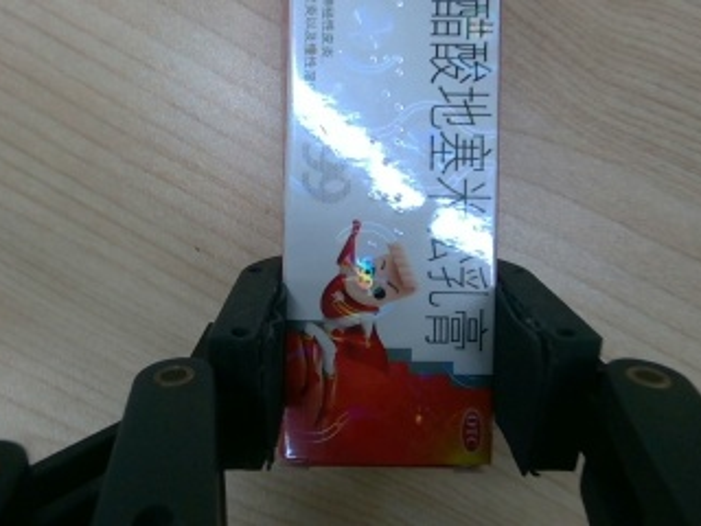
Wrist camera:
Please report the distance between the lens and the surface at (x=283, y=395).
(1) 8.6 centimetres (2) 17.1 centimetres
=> 1
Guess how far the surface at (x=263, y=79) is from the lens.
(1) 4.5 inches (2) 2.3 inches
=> 1
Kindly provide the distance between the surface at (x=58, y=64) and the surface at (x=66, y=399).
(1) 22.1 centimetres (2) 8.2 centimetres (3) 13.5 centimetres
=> 2
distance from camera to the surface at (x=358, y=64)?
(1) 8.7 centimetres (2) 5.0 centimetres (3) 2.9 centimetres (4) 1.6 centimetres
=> 1
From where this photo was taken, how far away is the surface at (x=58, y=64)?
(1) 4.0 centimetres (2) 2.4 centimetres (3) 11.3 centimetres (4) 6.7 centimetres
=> 3
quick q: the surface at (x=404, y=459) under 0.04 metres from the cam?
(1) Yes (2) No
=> 2
